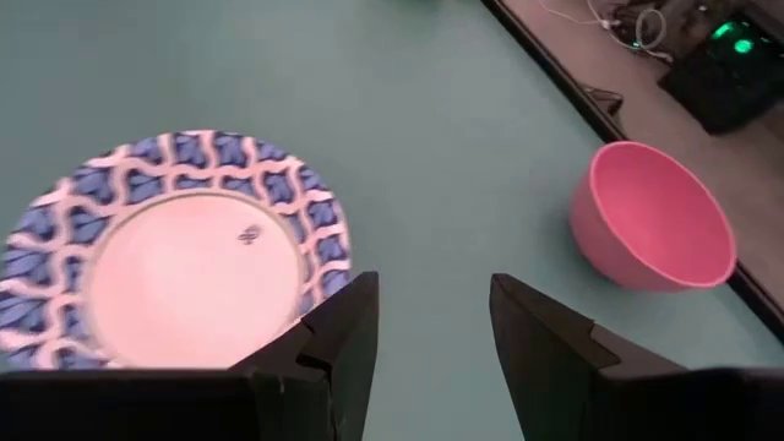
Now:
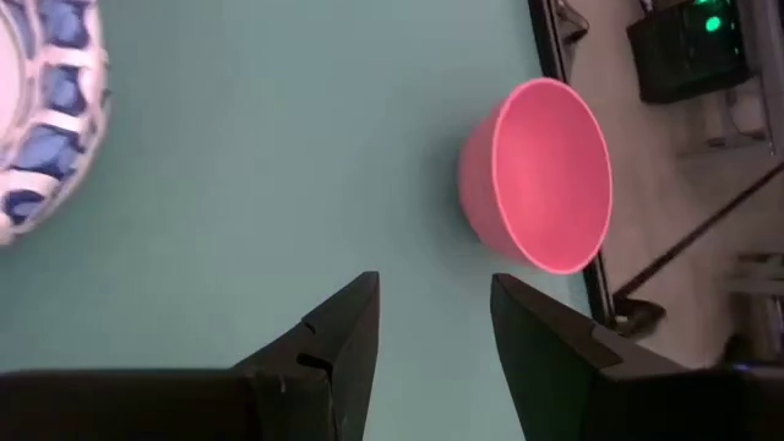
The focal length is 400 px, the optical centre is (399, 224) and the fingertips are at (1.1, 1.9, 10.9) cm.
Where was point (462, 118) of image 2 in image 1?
[561, 193]
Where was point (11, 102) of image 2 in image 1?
[294, 274]
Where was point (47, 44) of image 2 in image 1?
[317, 228]
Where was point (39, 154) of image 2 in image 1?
[334, 287]
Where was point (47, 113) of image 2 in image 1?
[329, 264]
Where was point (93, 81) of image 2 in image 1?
[346, 238]
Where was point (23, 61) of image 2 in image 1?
[298, 246]
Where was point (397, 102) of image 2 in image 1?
[507, 197]
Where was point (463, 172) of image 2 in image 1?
[577, 229]
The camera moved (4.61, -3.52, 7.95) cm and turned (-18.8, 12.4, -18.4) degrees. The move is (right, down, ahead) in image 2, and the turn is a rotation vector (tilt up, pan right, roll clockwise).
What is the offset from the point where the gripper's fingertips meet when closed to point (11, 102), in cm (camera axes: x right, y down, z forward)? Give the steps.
Same point in image 1: (294, 274)
Lens distortion: small
Without the rotation = (294, 274) rotated by (18.8, -12.4, 18.4) degrees = (201, 86)
Parallax in x = 201 − 11 = 190 px
Pixels from centre = 201 − 399 = -198 px
Depth = (focal length × move right − pixels from centre × move ahead) ÷ parallax = (400 × 4.61 − (-198) × 7.95) ÷ 190 = (1844 − (-1574.1)) ÷ 190 = 3418.1 ÷ 190 = 18.0 cm
Right of the camera ≈ -17.7 cm
Down from the camera ≈ -5.5 cm
Offset = (right, down, depth) − fingertips = (-17.7, -5.5, 18.0) − (1.1, 1.9, 10.9) = (-18.8, -7.4, 7.1) cm
Would closing now pinch that exact spot? no
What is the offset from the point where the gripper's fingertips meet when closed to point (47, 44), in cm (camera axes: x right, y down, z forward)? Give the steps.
Same point in image 1: (317, 228)
Lens distortion: small
Without the rotation = (317, 228) rotated by (18.8, -12.4, 18.4) degrees = (239, 43)
Parallax in x = 239 − 47 = 192 px
Pixels from centre = 239 − 399 = -160 px
Depth = (focal length × move right − pixels from centre × move ahead) ÷ parallax = (400 × 4.61 − (-160) × 7.95) ÷ 192 = (1844 − (-1272)) ÷ 192 = 3116 ÷ 192 = 16.2 cm
Right of the camera ≈ -14.5 cm
Down from the camera ≈ -7.4 cm
Offset = (right, down, depth) − fingertips = (-14.5, -7.4, 16.2) − (1.1, 1.9, 10.9) = (-15.6, -9.3, 5.3) cm
Would closing now pinch that exact spot? no
